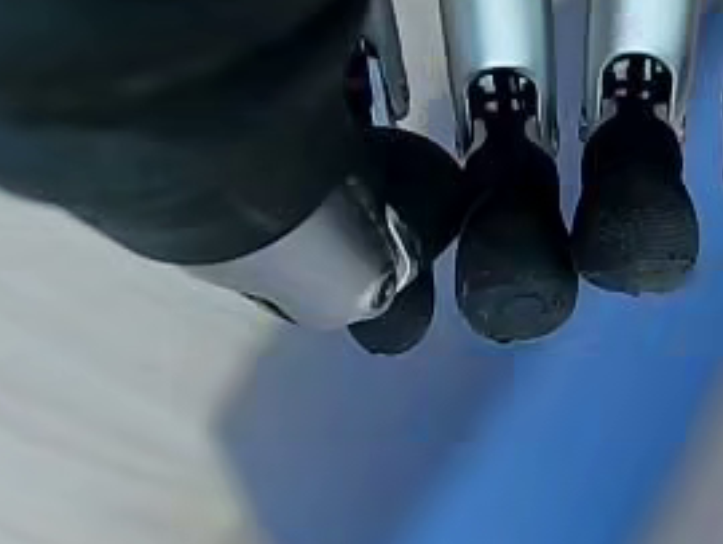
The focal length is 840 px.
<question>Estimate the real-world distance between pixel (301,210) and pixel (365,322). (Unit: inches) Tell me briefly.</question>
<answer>About 1.6 inches.</answer>
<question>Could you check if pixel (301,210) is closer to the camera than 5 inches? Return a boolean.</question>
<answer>true</answer>
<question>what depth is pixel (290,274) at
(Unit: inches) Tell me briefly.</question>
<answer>Maybe 3.5 inches.</answer>
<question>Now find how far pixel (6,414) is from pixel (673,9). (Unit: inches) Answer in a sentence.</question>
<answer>It comes to 11.4 inches.</answer>
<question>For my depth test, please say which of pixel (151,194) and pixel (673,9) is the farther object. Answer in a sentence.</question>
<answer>Pixel (673,9) is further.</answer>
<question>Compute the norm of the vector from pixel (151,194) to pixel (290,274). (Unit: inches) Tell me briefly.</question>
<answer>Somewhere around 0.9 inches.</answer>
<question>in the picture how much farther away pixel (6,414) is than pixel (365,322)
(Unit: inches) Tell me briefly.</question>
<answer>By about 8.4 inches.</answer>
